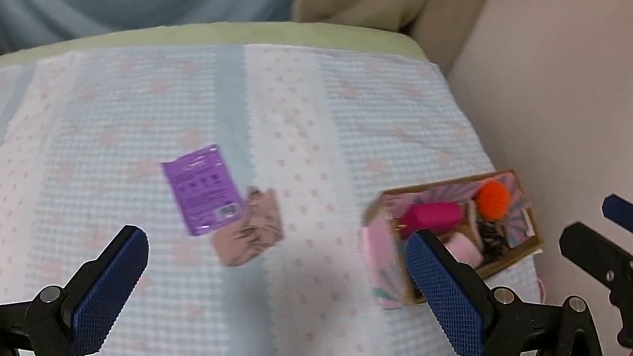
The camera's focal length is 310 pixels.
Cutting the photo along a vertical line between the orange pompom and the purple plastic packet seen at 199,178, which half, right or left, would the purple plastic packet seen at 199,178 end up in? Left.
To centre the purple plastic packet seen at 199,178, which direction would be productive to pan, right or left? Left.
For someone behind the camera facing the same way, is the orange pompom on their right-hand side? Yes.
